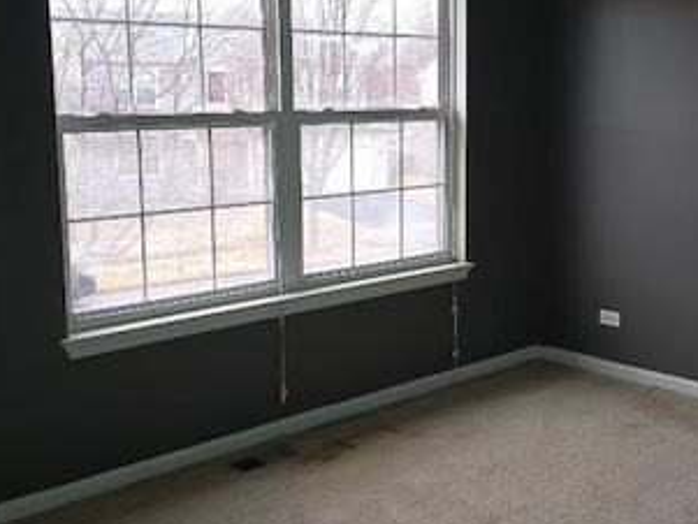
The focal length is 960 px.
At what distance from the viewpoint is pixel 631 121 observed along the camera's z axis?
4.52 metres

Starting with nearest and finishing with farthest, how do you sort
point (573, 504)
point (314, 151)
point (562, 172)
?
point (573, 504)
point (314, 151)
point (562, 172)

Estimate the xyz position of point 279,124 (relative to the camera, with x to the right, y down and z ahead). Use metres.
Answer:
(-0.28, -0.56, 3.89)

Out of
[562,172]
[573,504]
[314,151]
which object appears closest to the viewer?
[573,504]

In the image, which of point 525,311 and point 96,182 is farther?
point 525,311

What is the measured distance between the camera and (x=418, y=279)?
4.44 metres

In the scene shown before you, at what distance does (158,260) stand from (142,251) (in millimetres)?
79

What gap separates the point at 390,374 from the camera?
14.5 ft

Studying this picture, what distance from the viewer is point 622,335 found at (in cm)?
470

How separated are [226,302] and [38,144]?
0.97 m

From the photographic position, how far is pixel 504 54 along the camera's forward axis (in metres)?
4.67

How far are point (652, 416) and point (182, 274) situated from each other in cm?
212

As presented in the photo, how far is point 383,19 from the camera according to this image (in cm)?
423

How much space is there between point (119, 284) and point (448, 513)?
4.75 ft

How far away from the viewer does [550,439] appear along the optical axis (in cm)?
394

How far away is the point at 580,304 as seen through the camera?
4.88 meters

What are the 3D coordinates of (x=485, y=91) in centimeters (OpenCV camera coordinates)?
(67, -83, 462)

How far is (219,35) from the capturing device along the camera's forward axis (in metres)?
3.70

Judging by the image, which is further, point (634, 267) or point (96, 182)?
point (634, 267)

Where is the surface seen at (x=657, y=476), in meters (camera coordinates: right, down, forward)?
(1.15, 0.80, 3.54)

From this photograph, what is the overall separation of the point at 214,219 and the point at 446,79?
1.41 m

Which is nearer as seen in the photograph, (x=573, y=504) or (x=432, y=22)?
(x=573, y=504)

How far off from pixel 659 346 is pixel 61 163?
112 inches
